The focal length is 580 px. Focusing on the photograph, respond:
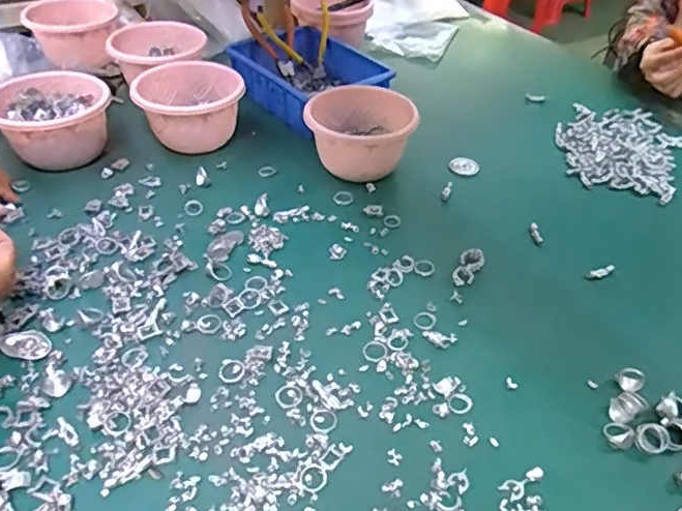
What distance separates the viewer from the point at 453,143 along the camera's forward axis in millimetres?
862

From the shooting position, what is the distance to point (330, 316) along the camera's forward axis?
1.999ft

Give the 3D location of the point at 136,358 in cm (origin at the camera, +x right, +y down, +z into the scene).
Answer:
(-19.4, 9.8, 56.5)

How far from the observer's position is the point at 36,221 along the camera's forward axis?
0.711m

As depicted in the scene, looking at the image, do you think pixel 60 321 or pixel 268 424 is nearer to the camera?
pixel 268 424

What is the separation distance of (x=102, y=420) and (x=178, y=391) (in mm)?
65

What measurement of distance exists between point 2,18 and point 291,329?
31.81 inches

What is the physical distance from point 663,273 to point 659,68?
1.335ft

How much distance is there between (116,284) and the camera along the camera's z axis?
24.89 inches

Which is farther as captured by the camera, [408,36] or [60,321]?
[408,36]

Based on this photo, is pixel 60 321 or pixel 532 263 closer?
pixel 60 321

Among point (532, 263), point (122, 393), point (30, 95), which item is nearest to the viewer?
point (122, 393)

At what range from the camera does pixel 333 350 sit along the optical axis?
0.579 meters

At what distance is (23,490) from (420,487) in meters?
0.312

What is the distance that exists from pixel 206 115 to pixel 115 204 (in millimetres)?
161

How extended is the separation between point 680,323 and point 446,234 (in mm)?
276

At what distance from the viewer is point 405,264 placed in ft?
2.197

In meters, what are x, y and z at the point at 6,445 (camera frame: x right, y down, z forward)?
(-0.274, 0.156, 0.494)

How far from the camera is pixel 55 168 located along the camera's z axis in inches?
31.44

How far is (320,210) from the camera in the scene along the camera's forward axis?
0.745m

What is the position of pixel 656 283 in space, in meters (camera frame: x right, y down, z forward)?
(0.363, 0.033, 0.648)

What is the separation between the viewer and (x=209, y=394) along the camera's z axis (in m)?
0.537

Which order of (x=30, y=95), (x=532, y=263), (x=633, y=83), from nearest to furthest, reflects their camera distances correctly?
(x=532, y=263) < (x=30, y=95) < (x=633, y=83)
